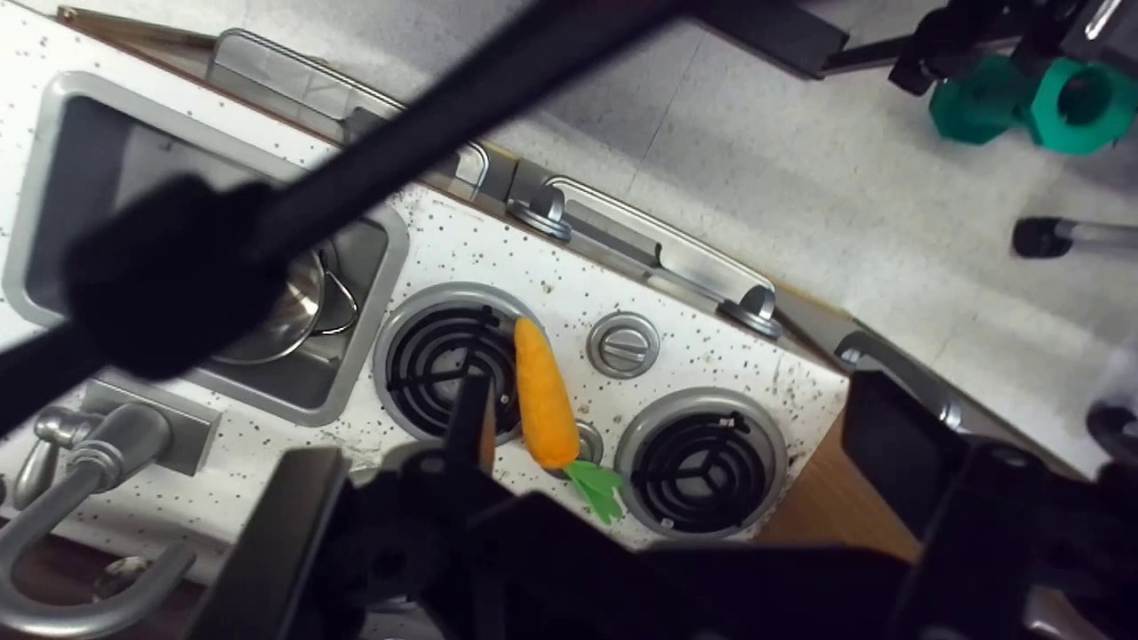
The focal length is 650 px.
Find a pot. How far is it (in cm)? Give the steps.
Position in the image: (299, 316)
Endpoints: (225, 362), (341, 280)
Apparent size = √((341 − 225)² + (362 − 280)²) = 142 px
Physical size ≈ 10.8 cm
Distance from the camera = focal length × physical size / apparent size = 650 × 10.8 / 142 = 49.4 cm
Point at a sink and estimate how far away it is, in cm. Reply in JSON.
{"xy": [39, 195], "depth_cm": 44.9}
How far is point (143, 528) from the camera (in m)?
0.534
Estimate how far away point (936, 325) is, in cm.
108.0
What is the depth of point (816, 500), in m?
0.478
